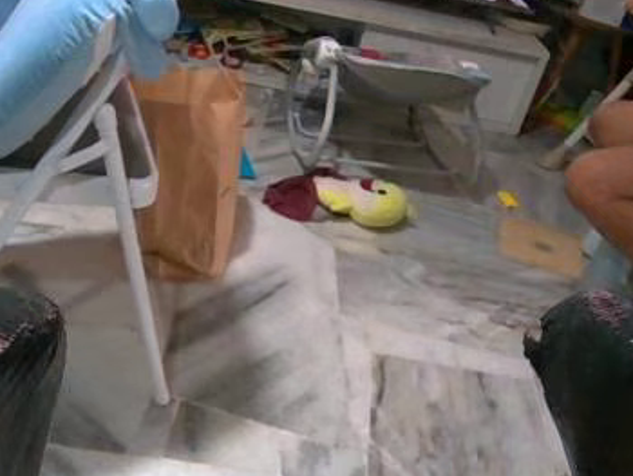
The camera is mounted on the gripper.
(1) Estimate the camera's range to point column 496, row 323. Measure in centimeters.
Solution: approx. 155.1 cm
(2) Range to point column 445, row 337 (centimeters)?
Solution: approx. 146.8 cm
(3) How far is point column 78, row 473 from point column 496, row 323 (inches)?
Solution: approx. 35.9 in
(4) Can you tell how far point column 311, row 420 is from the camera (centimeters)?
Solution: approx. 118.9 cm
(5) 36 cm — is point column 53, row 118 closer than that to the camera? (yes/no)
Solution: no
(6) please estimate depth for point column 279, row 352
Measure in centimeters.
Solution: approx. 131.4 cm
